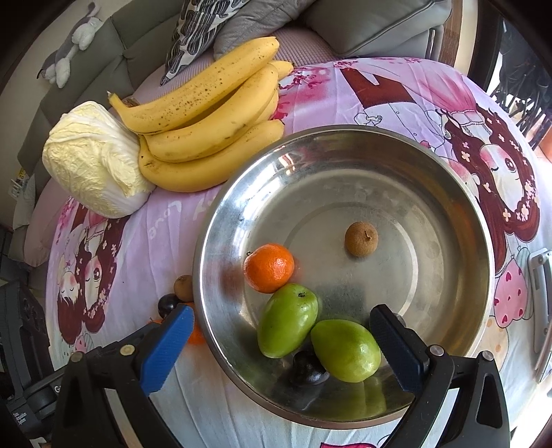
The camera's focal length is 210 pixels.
Relative to the tangerine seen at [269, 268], the small brown fruit seen at [361, 235] is on the right in the image.
Vertical direction in the photo, the steel bowl seen at [297, 196] to the tangerine: down.
Given the location of the small brown fruit seen at [361, 235], the move that brings the steel bowl seen at [297, 196] there in camera terms is 4.1 cm to the right, 3.6 cm down and 4.5 cm back.
